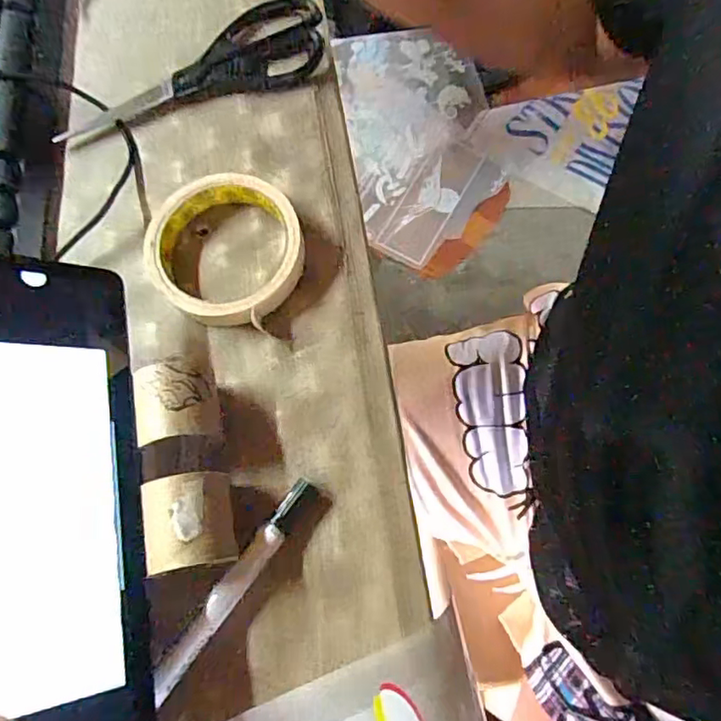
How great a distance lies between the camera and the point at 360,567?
0.976 feet

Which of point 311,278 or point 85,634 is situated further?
point 311,278

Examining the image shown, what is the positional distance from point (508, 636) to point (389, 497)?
351 mm

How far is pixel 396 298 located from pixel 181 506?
93.5 centimetres

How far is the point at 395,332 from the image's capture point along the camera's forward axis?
1.144 metres

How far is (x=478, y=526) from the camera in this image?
0.523 metres

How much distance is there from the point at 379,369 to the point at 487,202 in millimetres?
1020

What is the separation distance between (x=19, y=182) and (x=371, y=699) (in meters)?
0.360

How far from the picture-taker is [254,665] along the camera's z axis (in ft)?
0.925

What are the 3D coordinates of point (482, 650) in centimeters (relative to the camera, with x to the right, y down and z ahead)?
(12.0, 28.6, 56.4)

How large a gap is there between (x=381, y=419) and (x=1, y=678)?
0.204 m

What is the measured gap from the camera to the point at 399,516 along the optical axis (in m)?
0.312

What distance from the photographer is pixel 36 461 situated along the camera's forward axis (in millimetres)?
269

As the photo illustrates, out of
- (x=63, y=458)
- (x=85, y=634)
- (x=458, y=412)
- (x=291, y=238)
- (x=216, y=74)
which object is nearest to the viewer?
(x=85, y=634)

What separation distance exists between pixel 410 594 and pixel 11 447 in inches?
8.13

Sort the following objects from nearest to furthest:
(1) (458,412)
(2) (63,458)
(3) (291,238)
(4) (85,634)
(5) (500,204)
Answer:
1. (4) (85,634)
2. (2) (63,458)
3. (3) (291,238)
4. (1) (458,412)
5. (5) (500,204)

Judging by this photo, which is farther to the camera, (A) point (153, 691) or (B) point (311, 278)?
(B) point (311, 278)

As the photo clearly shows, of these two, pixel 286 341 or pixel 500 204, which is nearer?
pixel 286 341

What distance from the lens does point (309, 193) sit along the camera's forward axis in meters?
0.364

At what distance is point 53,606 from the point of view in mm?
247

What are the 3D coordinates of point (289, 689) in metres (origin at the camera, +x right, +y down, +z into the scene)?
(-0.034, 0.159, 0.277)

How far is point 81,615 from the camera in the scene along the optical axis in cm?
25.1

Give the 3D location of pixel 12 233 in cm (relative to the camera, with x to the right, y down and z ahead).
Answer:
(-21.1, -7.7, 34.6)
